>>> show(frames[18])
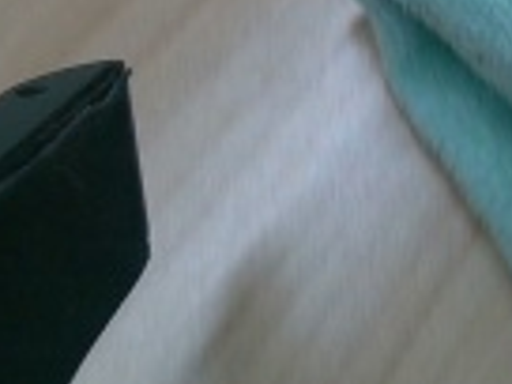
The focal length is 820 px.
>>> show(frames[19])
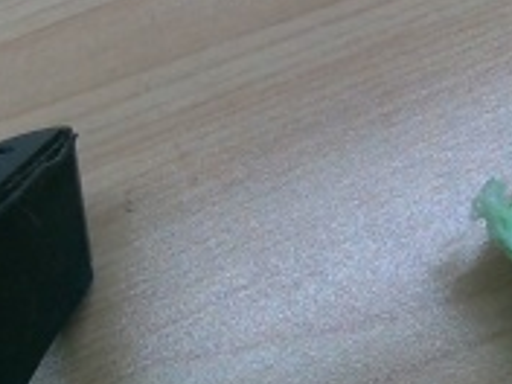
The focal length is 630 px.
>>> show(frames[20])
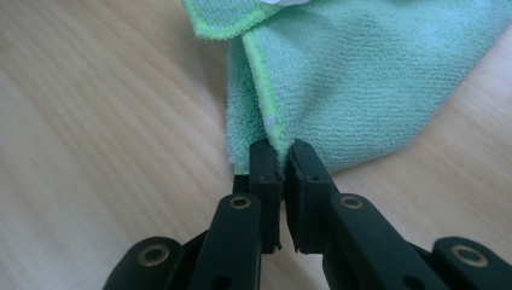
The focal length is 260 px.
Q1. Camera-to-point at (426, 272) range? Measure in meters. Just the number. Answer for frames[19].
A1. 0.096

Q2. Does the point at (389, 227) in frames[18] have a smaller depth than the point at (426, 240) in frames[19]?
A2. Nope.

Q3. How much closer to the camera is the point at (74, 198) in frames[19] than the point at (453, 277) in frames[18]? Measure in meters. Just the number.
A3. 0.039

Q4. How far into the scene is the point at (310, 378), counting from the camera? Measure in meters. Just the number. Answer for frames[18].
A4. 0.127

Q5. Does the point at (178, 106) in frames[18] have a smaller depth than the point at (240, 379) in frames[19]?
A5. Nope.

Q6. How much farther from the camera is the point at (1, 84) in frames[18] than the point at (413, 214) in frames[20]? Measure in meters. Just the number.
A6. 0.035

